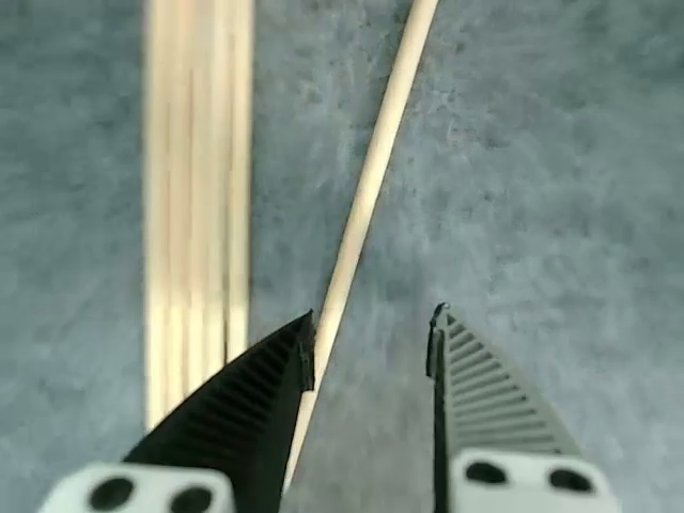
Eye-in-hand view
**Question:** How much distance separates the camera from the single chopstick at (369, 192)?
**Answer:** 12.2 centimeters

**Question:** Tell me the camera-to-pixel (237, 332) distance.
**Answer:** 13.9 centimeters

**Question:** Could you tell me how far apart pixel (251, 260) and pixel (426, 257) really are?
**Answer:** 4.8 centimeters

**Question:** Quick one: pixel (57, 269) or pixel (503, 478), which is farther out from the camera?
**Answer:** pixel (57, 269)

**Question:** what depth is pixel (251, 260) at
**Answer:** 13.3 centimeters

